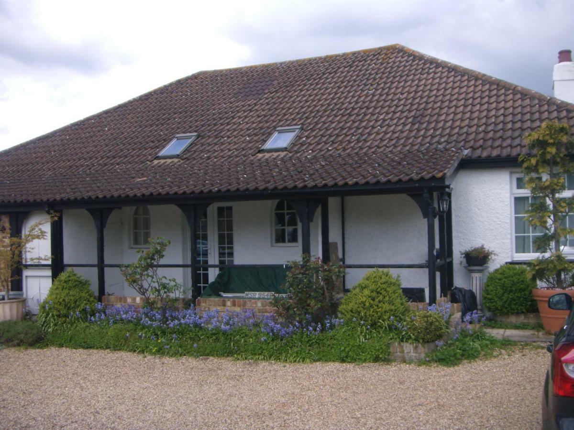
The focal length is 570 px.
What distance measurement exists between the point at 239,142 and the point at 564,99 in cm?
729

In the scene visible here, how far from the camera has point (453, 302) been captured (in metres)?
10.1

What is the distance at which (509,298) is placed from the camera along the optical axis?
32.2ft

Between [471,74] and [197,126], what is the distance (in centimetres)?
666

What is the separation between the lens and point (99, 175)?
1266 centimetres

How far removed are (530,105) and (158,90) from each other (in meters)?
11.2

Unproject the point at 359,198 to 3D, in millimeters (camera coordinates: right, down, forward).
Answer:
(1481, -335, 11609)

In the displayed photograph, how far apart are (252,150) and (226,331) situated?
15.4 ft

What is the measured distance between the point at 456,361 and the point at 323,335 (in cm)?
190

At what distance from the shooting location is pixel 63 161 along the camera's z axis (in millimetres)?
14234

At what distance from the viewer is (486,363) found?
762cm

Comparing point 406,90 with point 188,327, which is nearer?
point 188,327

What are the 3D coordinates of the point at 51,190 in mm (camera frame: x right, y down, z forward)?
(-4908, -503, 11914)

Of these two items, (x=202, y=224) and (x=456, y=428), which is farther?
(x=202, y=224)

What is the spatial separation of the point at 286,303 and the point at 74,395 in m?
3.19

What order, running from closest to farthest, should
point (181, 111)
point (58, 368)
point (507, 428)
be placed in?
1. point (507, 428)
2. point (58, 368)
3. point (181, 111)

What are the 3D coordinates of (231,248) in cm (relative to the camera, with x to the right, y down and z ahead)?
(-127, 77, 1312)

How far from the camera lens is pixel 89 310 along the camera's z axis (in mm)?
10562

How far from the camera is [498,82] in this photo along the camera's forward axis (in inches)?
489

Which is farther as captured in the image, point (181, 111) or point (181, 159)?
point (181, 111)

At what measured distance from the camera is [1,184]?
43.7 feet

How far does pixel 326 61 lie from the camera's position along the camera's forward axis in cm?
1611

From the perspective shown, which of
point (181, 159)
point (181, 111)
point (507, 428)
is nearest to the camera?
point (507, 428)
